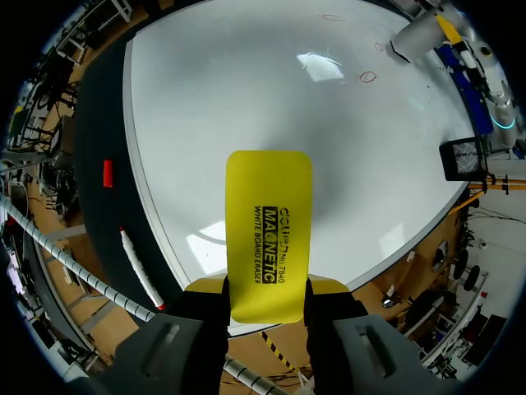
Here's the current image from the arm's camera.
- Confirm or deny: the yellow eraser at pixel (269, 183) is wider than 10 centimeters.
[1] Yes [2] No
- [2] No
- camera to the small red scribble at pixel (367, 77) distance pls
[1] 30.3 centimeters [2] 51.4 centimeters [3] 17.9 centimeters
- [3] 17.9 centimeters
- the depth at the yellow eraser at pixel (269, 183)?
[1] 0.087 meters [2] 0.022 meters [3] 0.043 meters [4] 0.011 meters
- [1] 0.087 meters
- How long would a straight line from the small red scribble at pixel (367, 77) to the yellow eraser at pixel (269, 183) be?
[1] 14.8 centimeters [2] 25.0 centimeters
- [2] 25.0 centimeters
